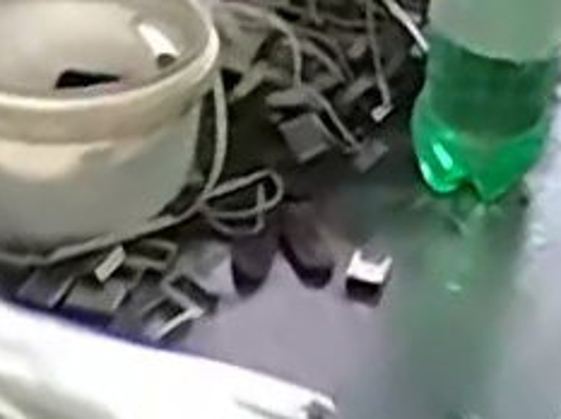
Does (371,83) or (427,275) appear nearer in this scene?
(427,275)

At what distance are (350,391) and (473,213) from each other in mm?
242

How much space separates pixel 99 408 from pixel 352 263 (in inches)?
10.13

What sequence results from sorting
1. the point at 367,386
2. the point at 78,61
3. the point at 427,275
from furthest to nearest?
the point at 78,61 > the point at 427,275 > the point at 367,386

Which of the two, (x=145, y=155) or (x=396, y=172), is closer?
(x=145, y=155)

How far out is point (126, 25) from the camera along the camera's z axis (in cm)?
114.7

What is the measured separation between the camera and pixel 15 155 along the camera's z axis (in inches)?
38.75

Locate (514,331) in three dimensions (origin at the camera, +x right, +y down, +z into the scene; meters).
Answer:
(0.172, 0.090, 1.035)

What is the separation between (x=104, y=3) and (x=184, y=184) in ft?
0.59

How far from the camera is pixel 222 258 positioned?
1.05 meters

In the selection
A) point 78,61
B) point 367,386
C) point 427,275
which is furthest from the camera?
point 78,61

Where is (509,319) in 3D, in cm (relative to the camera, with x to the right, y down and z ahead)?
(16.9, 8.1, 104.1)

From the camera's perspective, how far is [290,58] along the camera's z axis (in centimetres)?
114.3

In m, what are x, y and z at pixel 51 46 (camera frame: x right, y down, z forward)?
(-0.184, -0.131, 1.170)

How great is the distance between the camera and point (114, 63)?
116.0cm

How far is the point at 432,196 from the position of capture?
1.13 meters

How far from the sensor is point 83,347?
0.87 m

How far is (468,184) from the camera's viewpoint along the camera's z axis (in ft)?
3.71

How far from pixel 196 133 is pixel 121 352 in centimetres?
25.7

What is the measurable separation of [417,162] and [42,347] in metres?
0.39

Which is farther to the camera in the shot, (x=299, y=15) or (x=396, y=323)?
(x=299, y=15)

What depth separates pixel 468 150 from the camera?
111.5cm

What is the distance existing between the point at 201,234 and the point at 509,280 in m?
0.23
